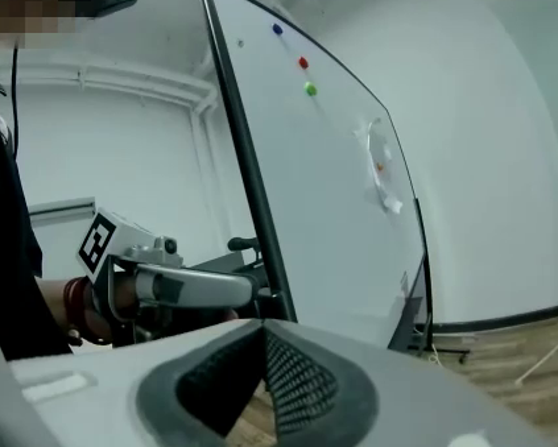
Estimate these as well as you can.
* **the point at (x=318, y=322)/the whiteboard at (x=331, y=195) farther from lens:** The whiteboard at (x=331, y=195).
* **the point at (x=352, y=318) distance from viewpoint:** 246mm.
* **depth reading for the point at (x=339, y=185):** 278mm.
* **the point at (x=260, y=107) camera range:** 190mm.
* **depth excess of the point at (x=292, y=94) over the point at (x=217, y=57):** 76mm.
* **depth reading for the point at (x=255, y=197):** 169mm.
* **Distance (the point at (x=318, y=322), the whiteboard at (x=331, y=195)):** 155mm.
